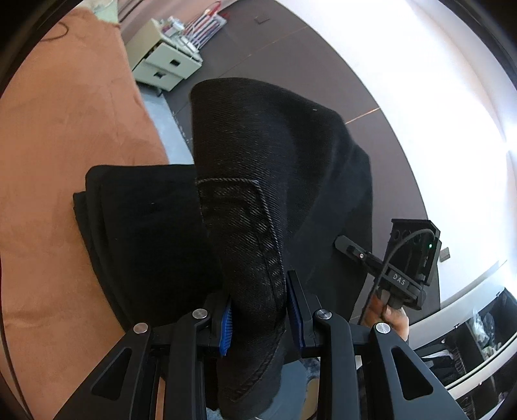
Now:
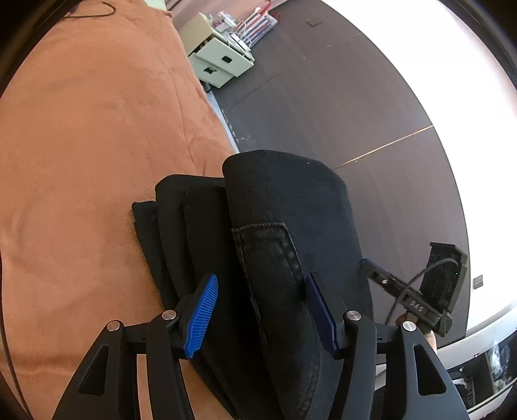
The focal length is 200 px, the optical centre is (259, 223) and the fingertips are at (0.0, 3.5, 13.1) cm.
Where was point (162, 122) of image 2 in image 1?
[97, 128]
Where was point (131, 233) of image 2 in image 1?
[72, 218]
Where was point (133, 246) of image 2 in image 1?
[73, 229]
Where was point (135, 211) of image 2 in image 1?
[75, 200]
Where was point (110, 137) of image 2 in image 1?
[53, 149]
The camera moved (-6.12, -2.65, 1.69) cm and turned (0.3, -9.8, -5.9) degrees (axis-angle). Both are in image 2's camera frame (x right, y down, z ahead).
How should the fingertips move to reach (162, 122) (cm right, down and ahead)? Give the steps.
In image 1: (97, 128)
Lens distortion: too large to triangulate
Estimated depth ≈ 23.5 cm
Right of the camera ≈ -14.0 cm
Down from the camera ≈ -14.5 cm
Offset = (right, down, depth) − fingertips = (-14.0, -14.5, 23.5) − (0.0, 3.5, 13.1) = (-14.0, -18.0, 10.4) cm
Between the fingers? no
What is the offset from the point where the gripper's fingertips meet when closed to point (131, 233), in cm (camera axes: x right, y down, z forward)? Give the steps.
In image 1: (72, 218)
Lens distortion: too large to triangulate
Estimated depth ≈ 17.0 cm
Right of the camera ≈ -12.8 cm
Down from the camera ≈ 1.0 cm
Offset = (right, down, depth) − fingertips = (-12.8, 1.0, 17.0) − (0.0, 3.5, 13.1) = (-12.8, -2.5, 3.9) cm
Between the fingers? no
